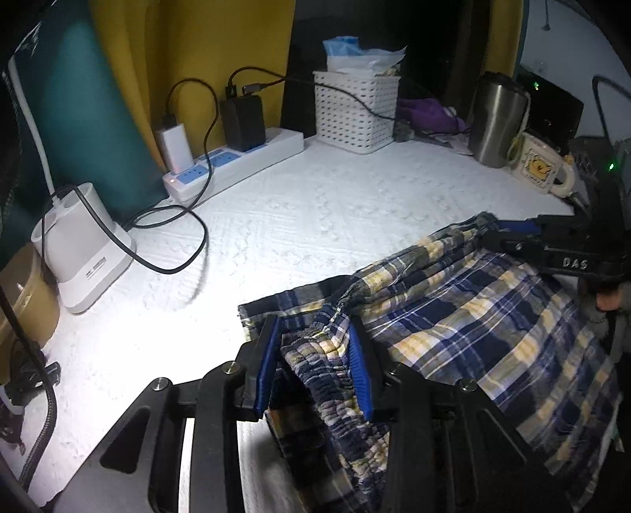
At what distance from the camera does the white power strip @ x=237, y=162 appear?
25.5 centimeters
Tell me how far into the scene the steel tumbler @ x=497, y=122 sits, measured from the camera.
25.7 centimeters
What is the depth value of the spot at pixel x=335, y=242?
20.1 centimeters
How far does the white basket @ x=355, y=111 lie from the point of view of this shot?
27.2 centimeters
How far away from the viewer does the spot at pixel x=393, y=142 sit?
34.8 centimeters
which of the spot at pixel x=298, y=418 and the spot at pixel x=154, y=324 does the camera see from farther away
the spot at pixel x=154, y=324
At what distance from the camera does the spot at pixel x=347, y=318 appear?
11.1 centimeters
